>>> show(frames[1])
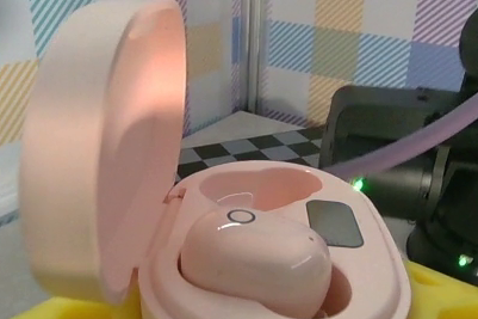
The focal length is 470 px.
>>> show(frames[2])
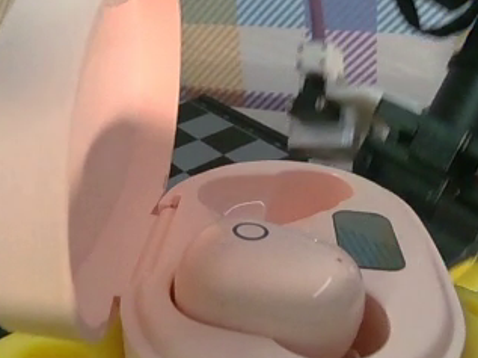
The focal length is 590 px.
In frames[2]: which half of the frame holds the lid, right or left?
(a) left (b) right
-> a
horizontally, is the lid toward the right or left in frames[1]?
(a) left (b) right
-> a
